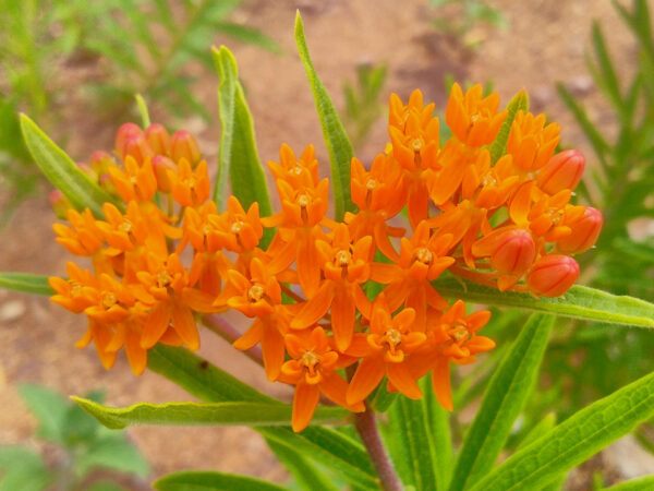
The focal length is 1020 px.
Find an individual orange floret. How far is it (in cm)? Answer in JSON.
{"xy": [339, 286], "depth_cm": 12.1}
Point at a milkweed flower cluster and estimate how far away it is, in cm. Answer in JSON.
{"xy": [329, 254], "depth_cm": 12.0}
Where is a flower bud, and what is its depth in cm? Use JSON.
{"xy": [553, 275], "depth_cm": 11.6}
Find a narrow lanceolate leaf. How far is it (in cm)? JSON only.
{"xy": [203, 415], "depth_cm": 12.0}
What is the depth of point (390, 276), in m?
0.12
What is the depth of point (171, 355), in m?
0.14
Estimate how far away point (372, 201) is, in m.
0.12
